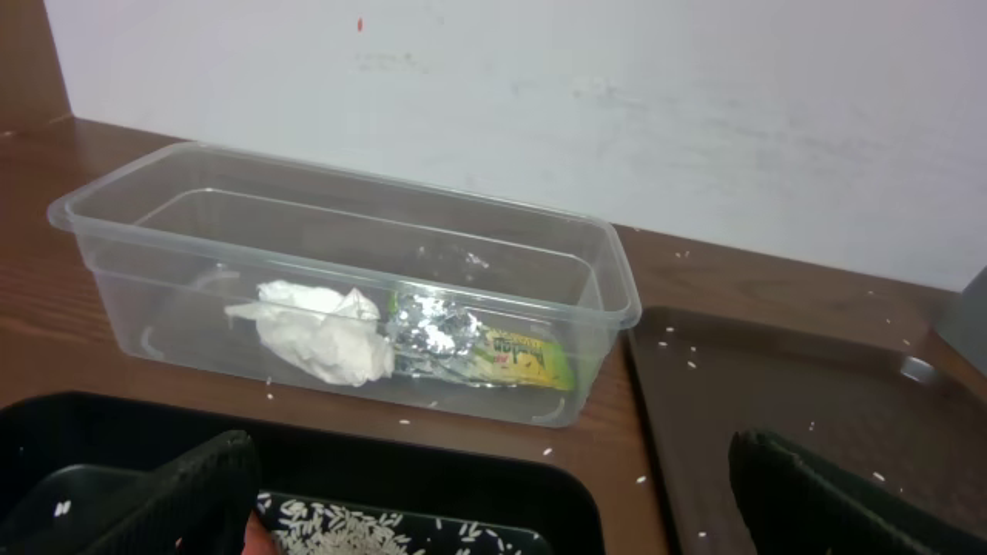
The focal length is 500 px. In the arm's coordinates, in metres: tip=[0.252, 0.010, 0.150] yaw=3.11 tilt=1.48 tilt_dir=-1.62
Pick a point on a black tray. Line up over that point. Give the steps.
Black tray: pixel (84, 440)
Where the gripper would land: below the image
Gap right in the image ~ -0.171 m
Gap up in the image ~ 0.099 m
Image right, in the arm's axes = (cos(yaw), sin(yaw)) = (cos(3.11), sin(3.11)) = (-1.000, 0.032)
Image up, in the arm's axes = (-sin(yaw), cos(yaw)) = (-0.032, -1.000)
Move = gap right * image right + gap up * image up = -0.171 * (-1.000, 0.032) + 0.099 * (-0.032, -1.000) = (0.168, -0.104) m
New position = tip + move = (0.252, 0.010) + (0.168, -0.104) = (0.420, -0.094) m
Distance to move = sqrt(0.168**2 + (-0.104)**2) = 0.198 m
Lined up before moving (within 0.02 m)? 0.198 >= 0.02, so no
